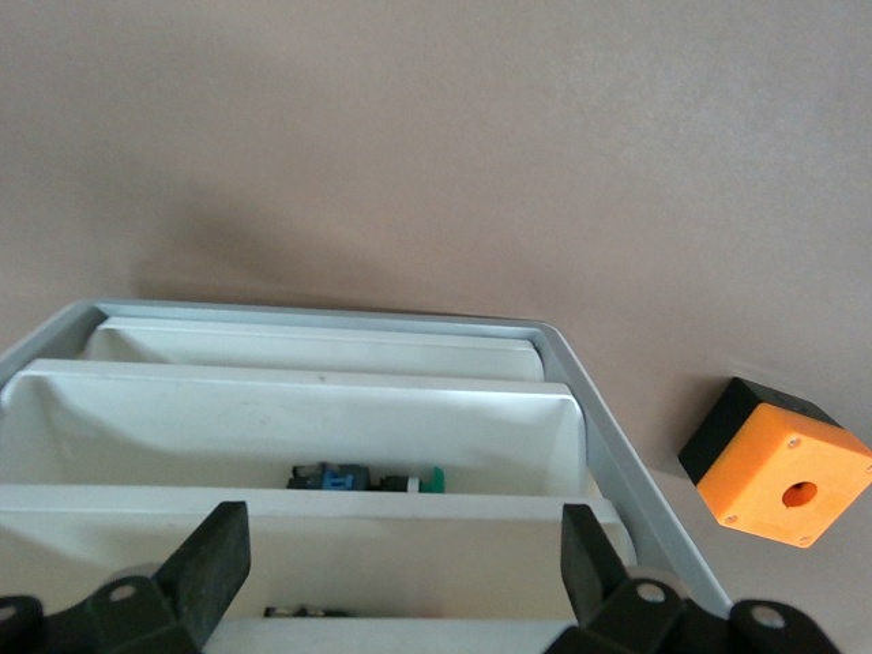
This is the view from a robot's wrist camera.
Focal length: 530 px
Advance the TCP 0.06 metres along its approach direction: would it remain short of the open drawer at pixel x=327, y=436? Reply YES or NO. YES.
For alignment with the open drawer at pixel x=327, y=436, would you move the gripper left or right? left
